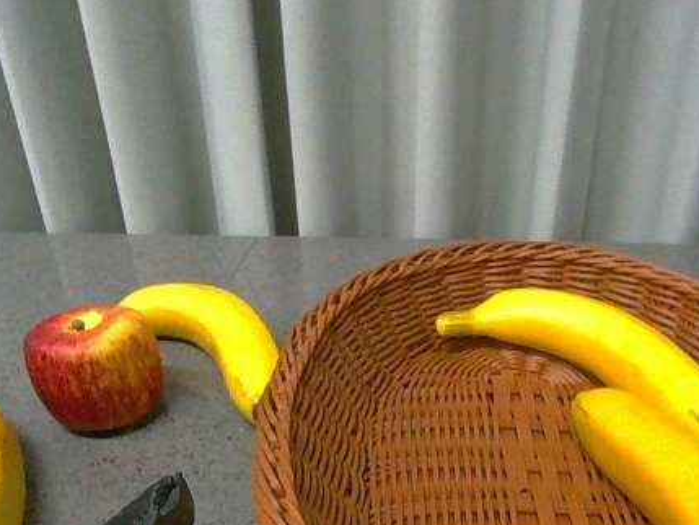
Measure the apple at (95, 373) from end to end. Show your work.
Real size ≈ 7.3 cm
Opposite edges: (84, 307), (105, 431)
Size in pixels = √((105 - 84)² + (431 - 307)²) = 126 px
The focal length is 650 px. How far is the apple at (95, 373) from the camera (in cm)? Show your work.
Depth = focal length × real size / size in pixels = 650 × 7.3 / 126 = 37.7 cm
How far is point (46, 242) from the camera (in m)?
0.635
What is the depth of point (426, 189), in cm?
63.0
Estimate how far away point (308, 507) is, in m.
0.253
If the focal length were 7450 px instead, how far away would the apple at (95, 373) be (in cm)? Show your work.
Depth = focal length × real size / size in pixels = 7450 × 7.3 / 126 = 431.6 cm
